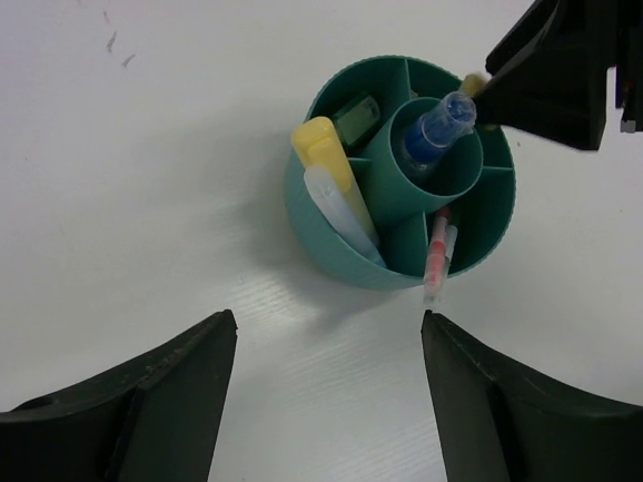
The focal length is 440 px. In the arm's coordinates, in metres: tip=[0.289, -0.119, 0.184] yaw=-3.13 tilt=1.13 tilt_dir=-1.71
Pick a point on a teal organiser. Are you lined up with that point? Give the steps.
Teal organiser: pixel (474, 177)
Spot straight below the gripper: (262, 350)
Gap right in the picture ≈ 0.106 m
Gap up in the picture ≈ 0.095 m
Picture right, in the arm's axes = (cos(yaw), sin(yaw)) = (cos(-3.13), sin(-3.13)) = (-1.000, -0.012)
Picture up, in the arm's axes = (-sin(yaw), cos(yaw)) = (0.012, -1.000)
Move = gap right × picture right + gap up × picture up = 0.106 × (-1.000, -0.012) + 0.095 × (0.012, -1.000) = (-0.105, -0.096) m
New position = tip + move = (0.289, -0.119) + (-0.105, -0.096) = (0.184, -0.215) m
Length of the move = √((-0.105)² + (-0.096)²) = 0.142 m
Lined up (within 0.02 m)? 0.142 ≥ 0.02, so no
